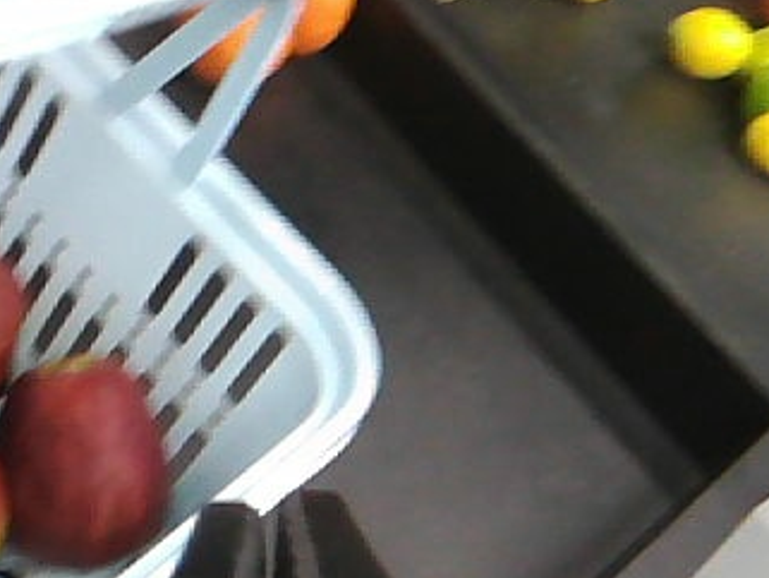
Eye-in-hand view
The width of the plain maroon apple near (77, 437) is 6.0 cm.
